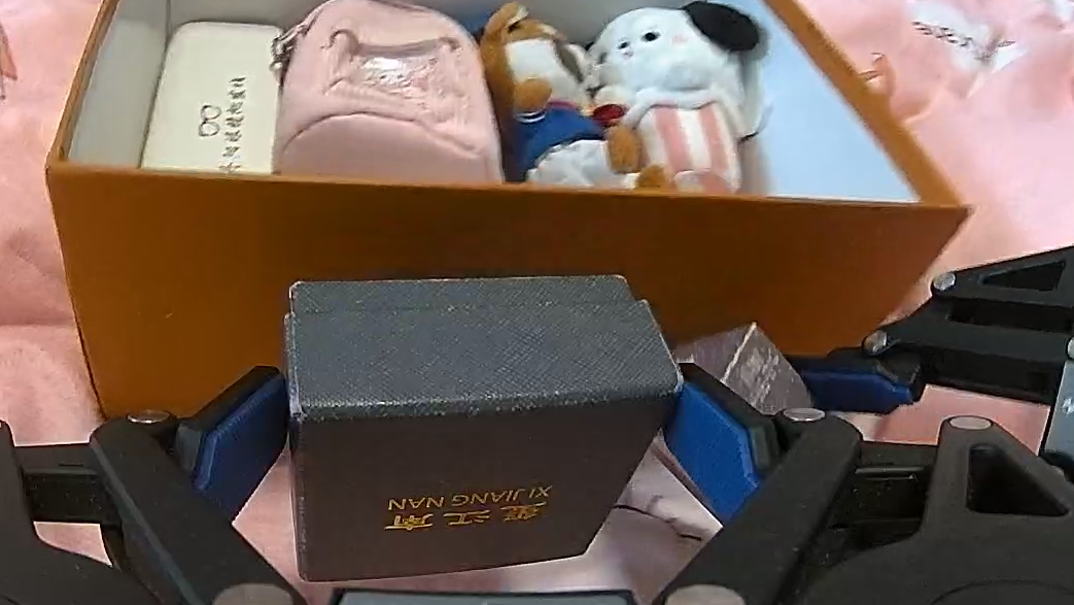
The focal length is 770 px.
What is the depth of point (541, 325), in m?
0.132
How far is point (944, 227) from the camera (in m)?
0.239
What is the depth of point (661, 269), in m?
0.215
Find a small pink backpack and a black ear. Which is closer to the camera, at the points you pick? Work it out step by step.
Small pink backpack: pixel (384, 97), depth ≈ 30.3 cm
Black ear: pixel (716, 22), depth ≈ 36.3 cm
Comparison: 30.3 < 36.3
Closer: small pink backpack
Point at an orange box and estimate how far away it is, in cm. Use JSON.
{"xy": [183, 269], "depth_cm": 18.0}
